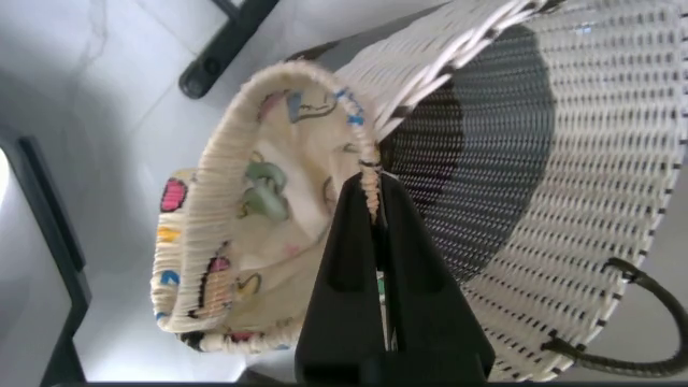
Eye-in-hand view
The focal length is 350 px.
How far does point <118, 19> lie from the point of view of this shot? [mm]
Around 444 millimeters
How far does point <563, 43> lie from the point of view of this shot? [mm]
Around 399 millimeters
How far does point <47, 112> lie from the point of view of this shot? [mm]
Around 429 millimeters
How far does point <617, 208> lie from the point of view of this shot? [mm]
Around 420 millimeters
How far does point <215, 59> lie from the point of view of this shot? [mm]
Around 503 millimeters
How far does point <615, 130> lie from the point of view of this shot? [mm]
Around 456 millimeters
